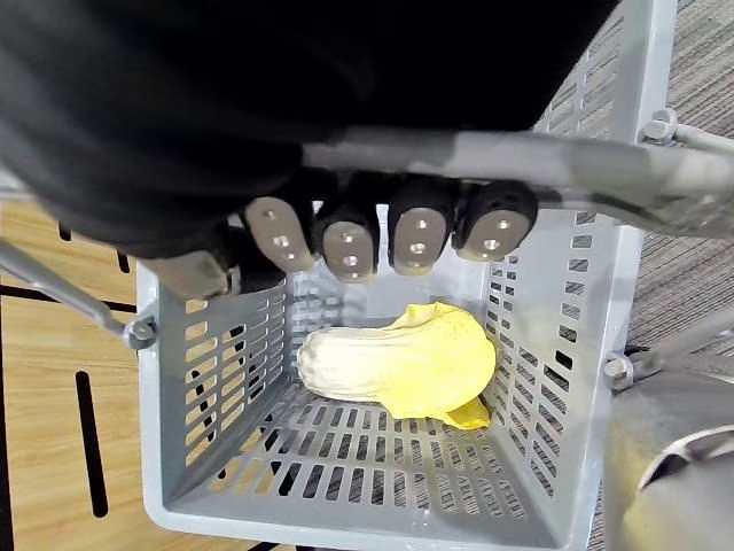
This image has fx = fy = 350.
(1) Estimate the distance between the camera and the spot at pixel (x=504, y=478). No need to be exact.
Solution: 25 cm
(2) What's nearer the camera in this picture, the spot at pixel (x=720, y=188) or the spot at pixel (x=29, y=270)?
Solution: the spot at pixel (x=720, y=188)
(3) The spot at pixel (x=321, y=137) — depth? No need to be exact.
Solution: 6 cm
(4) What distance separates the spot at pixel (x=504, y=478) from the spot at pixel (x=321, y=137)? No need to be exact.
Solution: 27 cm
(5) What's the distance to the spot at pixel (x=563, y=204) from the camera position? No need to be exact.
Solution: 8 cm
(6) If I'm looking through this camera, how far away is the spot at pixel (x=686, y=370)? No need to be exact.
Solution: 13 cm
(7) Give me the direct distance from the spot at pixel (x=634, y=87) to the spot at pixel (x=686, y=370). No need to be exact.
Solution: 11 cm
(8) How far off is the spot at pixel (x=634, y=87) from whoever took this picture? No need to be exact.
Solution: 14 cm
